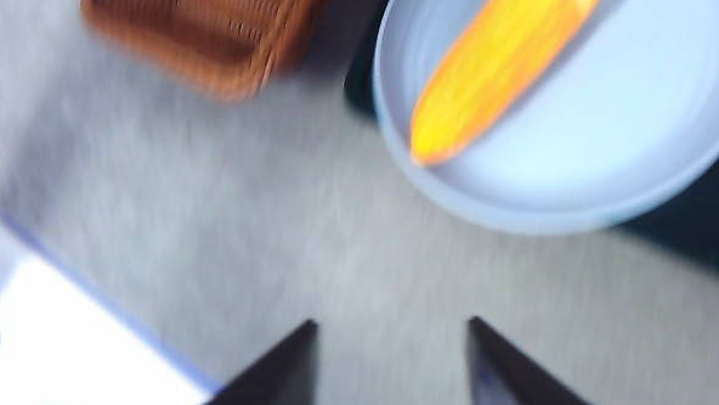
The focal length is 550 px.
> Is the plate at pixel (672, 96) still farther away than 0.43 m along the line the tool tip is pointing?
No
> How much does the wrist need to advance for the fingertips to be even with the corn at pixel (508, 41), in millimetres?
181 mm
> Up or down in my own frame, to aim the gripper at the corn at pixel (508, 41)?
Up
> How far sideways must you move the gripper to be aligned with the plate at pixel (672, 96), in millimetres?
Right: 143 mm
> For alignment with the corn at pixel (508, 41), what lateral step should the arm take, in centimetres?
Right: 5.9 cm
